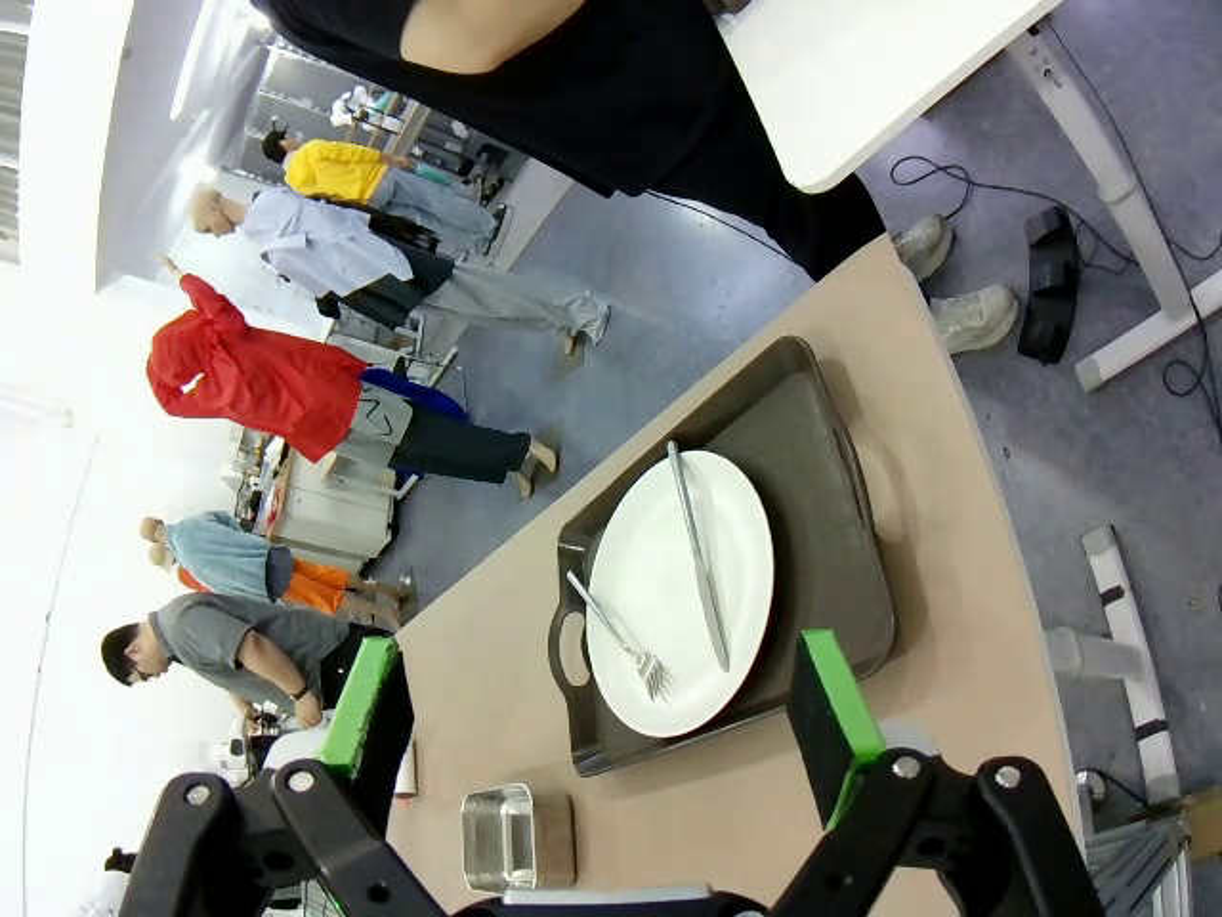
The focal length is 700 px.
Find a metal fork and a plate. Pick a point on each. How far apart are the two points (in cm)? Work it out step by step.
Metal fork: at (646, 663), depth: about 62.3 cm
Plate: at (642, 577), depth: about 66.4 cm
Gap across the image: about 7.4 cm
Depth gap = 66.4 - 62.3 = 4.1 cm
Straight-line distance = sqrt(gap across the image^2 + depth gap^2) = sqrt(7.4^2 + 4.1^2) = 8.5 cm
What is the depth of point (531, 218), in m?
3.759
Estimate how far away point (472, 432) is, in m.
2.679
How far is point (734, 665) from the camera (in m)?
0.531
